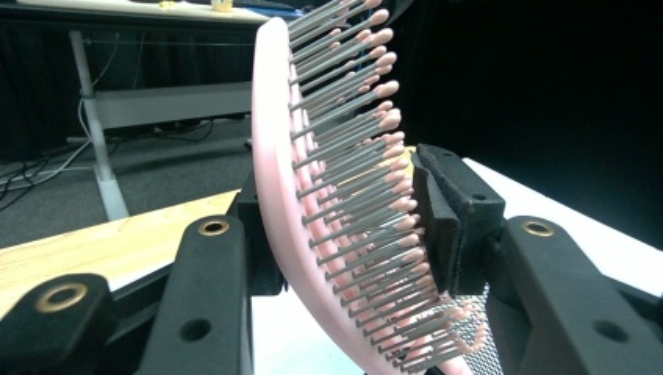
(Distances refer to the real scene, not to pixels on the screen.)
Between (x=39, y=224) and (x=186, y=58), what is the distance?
1.001 metres

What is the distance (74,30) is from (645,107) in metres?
1.174

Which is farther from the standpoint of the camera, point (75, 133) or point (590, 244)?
point (75, 133)

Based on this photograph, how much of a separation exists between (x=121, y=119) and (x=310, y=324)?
146.9 cm

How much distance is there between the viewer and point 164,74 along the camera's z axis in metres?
1.697

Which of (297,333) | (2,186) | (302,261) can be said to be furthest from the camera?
(2,186)

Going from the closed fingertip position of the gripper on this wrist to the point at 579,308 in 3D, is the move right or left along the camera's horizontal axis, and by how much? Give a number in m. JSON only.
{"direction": "right", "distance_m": 0.035}

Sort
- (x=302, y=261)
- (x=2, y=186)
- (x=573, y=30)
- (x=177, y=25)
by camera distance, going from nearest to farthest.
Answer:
(x=302, y=261) < (x=573, y=30) < (x=177, y=25) < (x=2, y=186)

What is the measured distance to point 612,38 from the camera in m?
0.681

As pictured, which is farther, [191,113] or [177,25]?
[191,113]

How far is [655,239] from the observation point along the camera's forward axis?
2.147 ft

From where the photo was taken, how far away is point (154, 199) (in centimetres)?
140.7

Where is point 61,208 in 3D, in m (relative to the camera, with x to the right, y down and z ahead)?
(-1.027, 0.079, 1.282)

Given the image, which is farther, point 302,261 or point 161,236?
point 161,236

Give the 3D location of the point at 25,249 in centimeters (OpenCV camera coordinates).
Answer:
(-25.8, 5.2, 28.4)

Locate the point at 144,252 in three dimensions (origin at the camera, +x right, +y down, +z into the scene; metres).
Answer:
(-0.161, 0.056, 0.292)

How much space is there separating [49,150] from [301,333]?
1.843 m

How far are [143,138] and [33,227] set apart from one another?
0.764 meters

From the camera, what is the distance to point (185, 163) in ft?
5.516

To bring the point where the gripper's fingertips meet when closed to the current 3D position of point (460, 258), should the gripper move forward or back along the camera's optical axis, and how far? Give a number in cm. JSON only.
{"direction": "back", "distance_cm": 2.5}

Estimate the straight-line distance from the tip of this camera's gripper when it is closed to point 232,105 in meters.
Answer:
1.667

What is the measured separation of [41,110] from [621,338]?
194.0 centimetres

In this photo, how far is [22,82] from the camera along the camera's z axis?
1.359 metres

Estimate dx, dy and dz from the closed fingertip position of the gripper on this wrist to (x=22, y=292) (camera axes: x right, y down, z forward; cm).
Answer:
(-22.7, 8.0, 13.5)

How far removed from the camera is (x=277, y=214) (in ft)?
0.234

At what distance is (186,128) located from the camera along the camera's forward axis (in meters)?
2.015

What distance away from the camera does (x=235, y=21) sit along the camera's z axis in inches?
37.32
